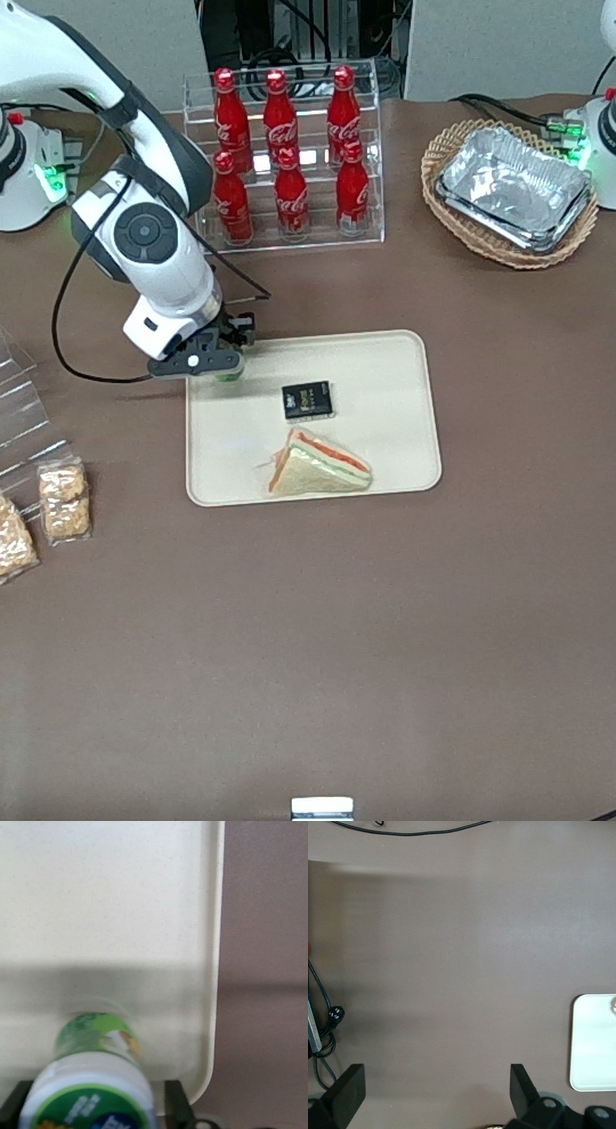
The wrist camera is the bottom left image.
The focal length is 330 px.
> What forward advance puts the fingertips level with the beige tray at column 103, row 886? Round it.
0.04 m
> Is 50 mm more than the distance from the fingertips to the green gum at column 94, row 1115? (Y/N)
Y
